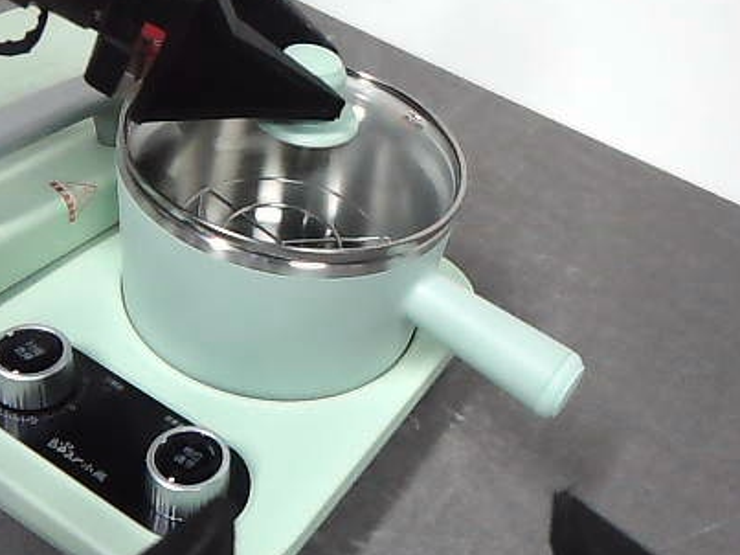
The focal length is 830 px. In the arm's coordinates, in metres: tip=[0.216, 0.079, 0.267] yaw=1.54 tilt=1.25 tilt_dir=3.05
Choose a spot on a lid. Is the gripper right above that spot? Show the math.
Lid: at (346, 193)
Where the gripper would land: below the picture
Offset right in the picture ~ -0.003 m
Offset up in the picture ~ 0.290 m
Picture right, in the arm's axes = (cos(yaw), sin(yaw)) = (cos(1.54), sin(1.54)) = (0.031, 1.000)
Picture up, in the arm's axes = (-sin(yaw), cos(yaw)) = (-1.000, 0.031)
Move = offset right * picture right + offset up * picture up = -0.003 * (0.031, 1.000) + 0.290 * (-1.000, 0.031) = (-0.290, 0.006) m
Goal = tip + move = (0.216, 0.079) + (-0.290, 0.006) = (-0.074, 0.085) m
Length of the move = sqrt((-0.290)**2 + 0.006**2) = 0.290 m
Lined up (within 0.02 m)? 0.290 >= 0.02, so no
